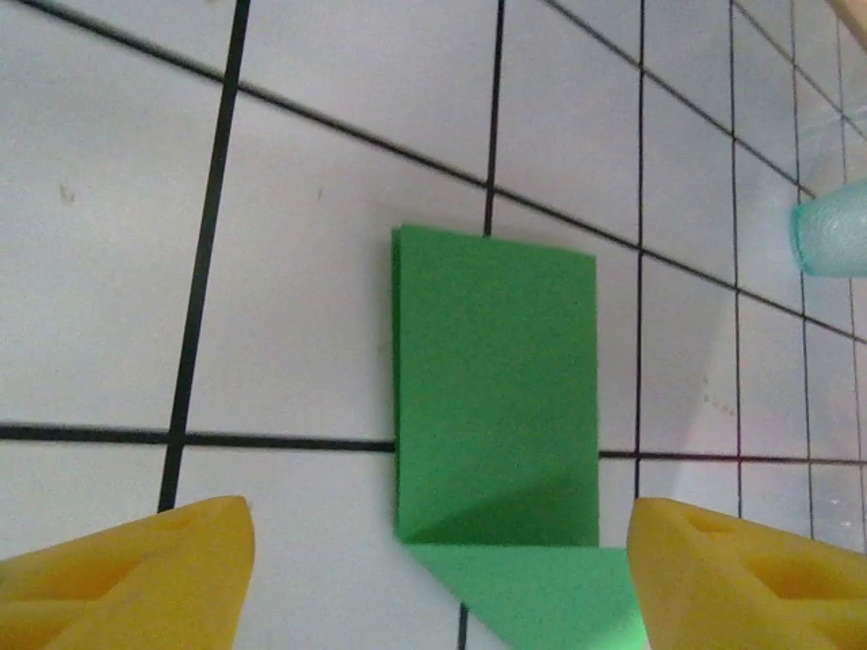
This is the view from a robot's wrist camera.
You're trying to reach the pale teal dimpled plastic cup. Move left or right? right
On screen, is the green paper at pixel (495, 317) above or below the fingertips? above
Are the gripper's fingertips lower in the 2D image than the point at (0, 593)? no
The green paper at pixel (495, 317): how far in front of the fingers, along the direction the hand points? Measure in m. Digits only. 0.11
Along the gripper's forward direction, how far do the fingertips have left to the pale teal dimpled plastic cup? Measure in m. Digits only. 0.28
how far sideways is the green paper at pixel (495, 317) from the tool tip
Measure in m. right 0.02
